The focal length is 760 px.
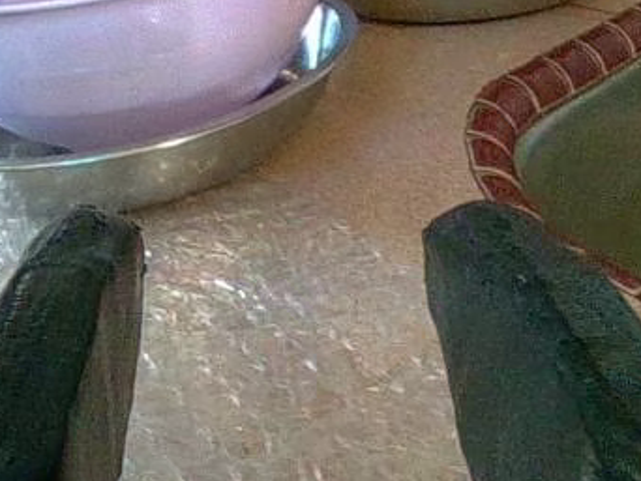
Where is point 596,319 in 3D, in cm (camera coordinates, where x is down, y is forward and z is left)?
(0.7, 7.4, -2.5)

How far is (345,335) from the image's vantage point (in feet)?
0.592

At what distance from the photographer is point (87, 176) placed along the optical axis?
0.652 feet

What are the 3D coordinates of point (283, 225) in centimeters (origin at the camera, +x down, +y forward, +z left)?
(-0.5, 21.8, 1.1)

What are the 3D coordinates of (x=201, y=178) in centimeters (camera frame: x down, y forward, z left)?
(-1.8, 21.6, 3.5)

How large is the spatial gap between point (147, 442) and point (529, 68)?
196mm

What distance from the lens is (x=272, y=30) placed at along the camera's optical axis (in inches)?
8.21

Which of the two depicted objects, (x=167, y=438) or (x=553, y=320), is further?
(x=167, y=438)

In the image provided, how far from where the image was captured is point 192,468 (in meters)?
0.154

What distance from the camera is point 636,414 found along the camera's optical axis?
65mm

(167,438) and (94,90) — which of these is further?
(94,90)

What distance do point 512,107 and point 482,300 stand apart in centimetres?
19.5

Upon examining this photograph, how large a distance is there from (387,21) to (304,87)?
0.408 feet

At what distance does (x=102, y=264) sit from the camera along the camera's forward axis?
0.078 metres

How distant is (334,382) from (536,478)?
97mm

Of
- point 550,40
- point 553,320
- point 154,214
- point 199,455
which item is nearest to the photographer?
point 553,320

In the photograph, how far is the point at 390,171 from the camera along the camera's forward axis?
23.5 cm

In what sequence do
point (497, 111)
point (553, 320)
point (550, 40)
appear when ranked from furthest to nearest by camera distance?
point (550, 40), point (497, 111), point (553, 320)

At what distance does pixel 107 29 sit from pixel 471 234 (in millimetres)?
137

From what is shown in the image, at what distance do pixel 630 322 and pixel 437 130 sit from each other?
0.598 ft

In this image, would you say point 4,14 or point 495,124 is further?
point 495,124

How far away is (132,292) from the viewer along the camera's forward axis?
92 millimetres

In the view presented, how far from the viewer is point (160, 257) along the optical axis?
0.211 meters
